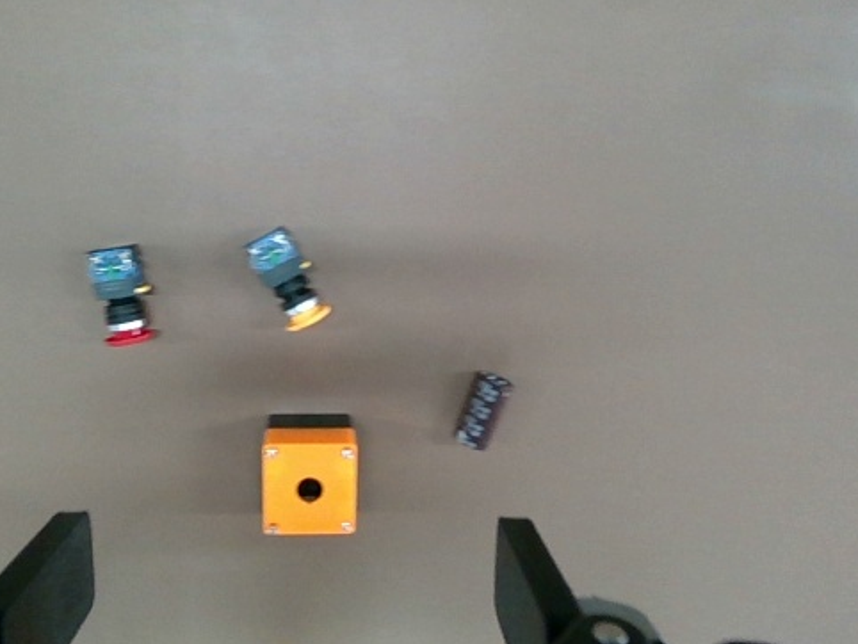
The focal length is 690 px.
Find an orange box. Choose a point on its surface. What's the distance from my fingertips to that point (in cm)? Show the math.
Where the fingertips would meet: pixel (300, 534), depth ≈ 16.4 cm
Orange box: pixel (308, 459), depth ≈ 53.8 cm
Ahead = object depth − fingertip depth = 53.8 − 16.4 = 37.4 cm
Right of the fingertips ≈ -1.8 cm
Down from the fingertips ≈ 7.8 cm
Straight-line distance = √(ahead² + right² + down²) = √(37.4² + (-1.8)² + 7.8²) = 38.2 cm
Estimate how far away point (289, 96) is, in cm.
53.9
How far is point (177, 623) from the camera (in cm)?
62.9
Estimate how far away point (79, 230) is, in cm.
55.2
